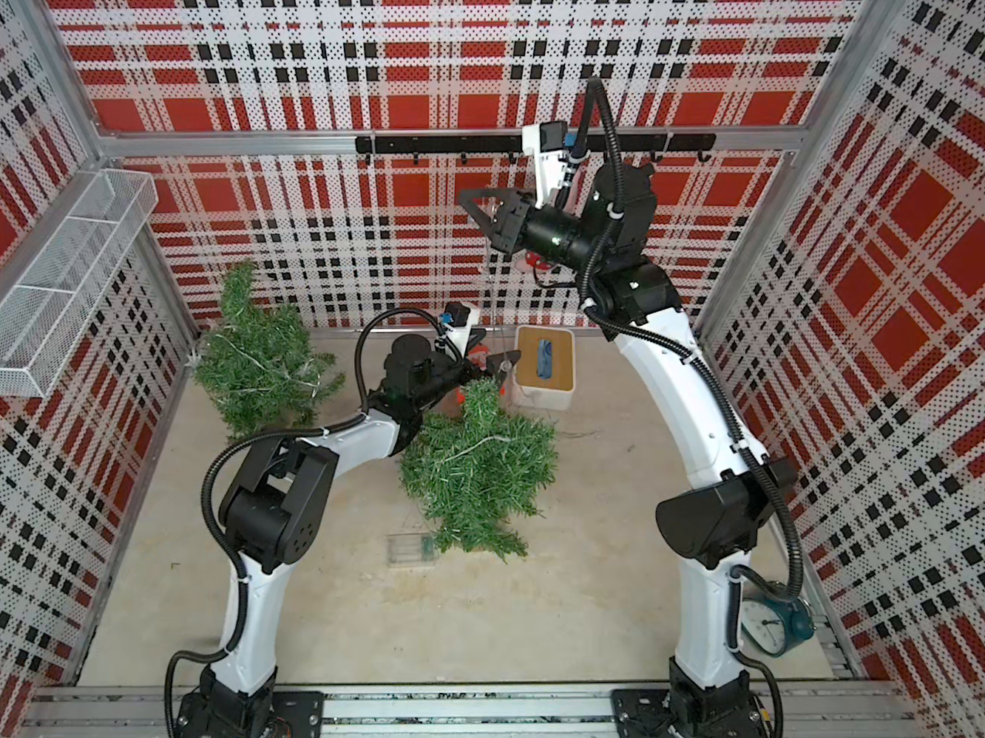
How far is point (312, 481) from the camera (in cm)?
55.8
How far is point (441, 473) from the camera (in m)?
0.699
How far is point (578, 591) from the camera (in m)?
0.870
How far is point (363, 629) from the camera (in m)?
0.827
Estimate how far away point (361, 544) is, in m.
0.912
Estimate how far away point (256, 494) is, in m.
0.572
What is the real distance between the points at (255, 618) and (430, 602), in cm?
33.5
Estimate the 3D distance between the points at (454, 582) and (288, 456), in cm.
41.2
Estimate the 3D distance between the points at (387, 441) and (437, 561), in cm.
28.0
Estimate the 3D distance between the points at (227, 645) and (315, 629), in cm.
25.0
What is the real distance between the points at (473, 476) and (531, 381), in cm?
42.9
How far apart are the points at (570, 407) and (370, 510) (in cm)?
45.0
